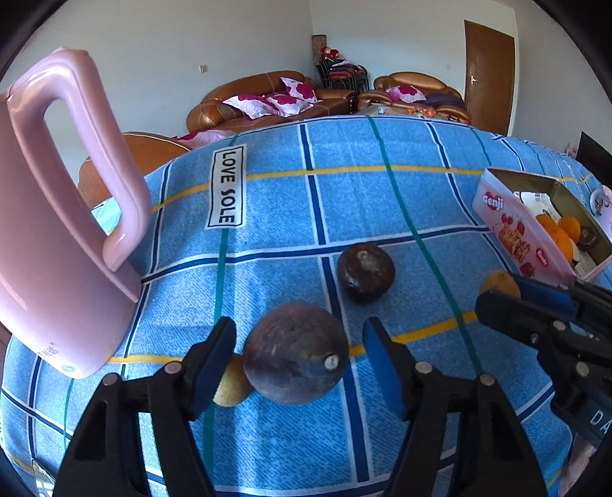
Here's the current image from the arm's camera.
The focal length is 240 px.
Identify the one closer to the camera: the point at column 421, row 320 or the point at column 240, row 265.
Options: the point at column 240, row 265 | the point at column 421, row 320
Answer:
the point at column 421, row 320
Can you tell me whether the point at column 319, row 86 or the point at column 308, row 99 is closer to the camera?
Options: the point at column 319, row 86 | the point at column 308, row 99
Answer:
the point at column 308, row 99
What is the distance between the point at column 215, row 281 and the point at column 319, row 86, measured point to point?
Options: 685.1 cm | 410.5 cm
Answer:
410.5 cm
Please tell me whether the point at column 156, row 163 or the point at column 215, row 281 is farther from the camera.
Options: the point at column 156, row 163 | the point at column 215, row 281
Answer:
the point at column 156, row 163
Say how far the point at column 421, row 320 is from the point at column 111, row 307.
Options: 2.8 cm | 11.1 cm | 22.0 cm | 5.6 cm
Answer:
22.0 cm
